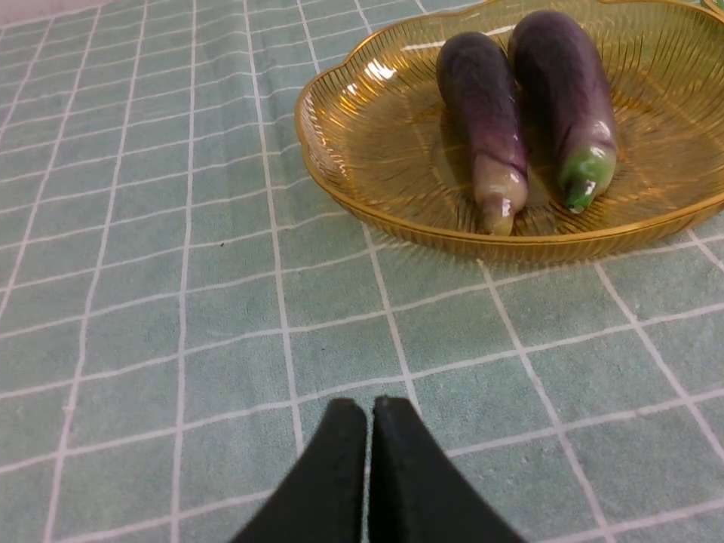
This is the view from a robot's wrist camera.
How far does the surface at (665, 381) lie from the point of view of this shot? ~26.0 centimetres
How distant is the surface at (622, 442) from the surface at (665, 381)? ~3.4 centimetres
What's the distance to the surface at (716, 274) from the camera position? ~29.7 centimetres
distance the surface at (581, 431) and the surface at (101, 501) ~18.1 centimetres
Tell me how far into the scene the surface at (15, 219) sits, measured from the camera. ~41.3 centimetres
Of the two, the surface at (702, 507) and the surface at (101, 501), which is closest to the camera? The surface at (702, 507)
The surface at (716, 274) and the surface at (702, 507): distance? ~11.4 centimetres
